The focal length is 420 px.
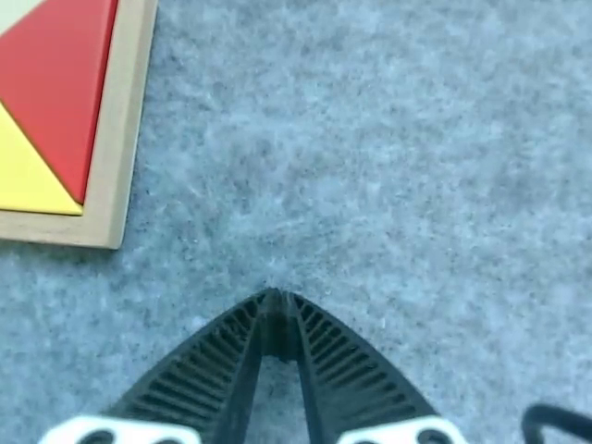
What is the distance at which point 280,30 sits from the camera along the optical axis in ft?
0.470

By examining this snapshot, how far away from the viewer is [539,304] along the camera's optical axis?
0.124 metres

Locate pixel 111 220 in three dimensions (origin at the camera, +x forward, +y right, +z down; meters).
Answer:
(0.130, -0.060, -0.001)

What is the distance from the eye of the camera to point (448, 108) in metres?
0.134

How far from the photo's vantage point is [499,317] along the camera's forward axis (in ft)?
0.408

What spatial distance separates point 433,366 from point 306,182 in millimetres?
68

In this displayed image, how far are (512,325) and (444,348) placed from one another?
0.021 meters

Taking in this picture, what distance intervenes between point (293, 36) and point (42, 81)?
0.085 m

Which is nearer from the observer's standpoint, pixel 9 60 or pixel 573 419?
pixel 573 419

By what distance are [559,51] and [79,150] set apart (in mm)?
157

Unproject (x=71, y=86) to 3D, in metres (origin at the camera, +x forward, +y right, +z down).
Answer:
(0.137, -0.077, -0.044)

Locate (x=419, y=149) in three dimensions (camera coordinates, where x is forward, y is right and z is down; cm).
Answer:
(13.3, 3.6, -2.3)

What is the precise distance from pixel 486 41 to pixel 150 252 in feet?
0.423

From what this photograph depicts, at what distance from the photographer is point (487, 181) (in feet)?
0.426

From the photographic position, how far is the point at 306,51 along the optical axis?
0.141m

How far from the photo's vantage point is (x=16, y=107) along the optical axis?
0.137 metres

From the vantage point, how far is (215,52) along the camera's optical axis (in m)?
0.144

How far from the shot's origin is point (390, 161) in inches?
5.23

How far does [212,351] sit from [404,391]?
0.144ft
